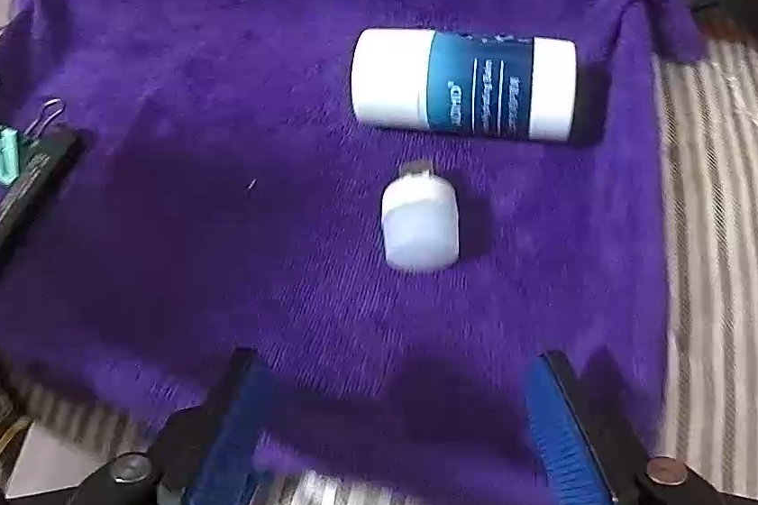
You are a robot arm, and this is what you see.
Comparing the small white USB plug and the blue-and-white bottle, the physically smaller object is the small white USB plug.
camera-frame move from the blue-and-white bottle at (x=463, y=90) to the small white USB plug at (x=419, y=225): 1 cm to the left, 4 cm down and 2 cm back
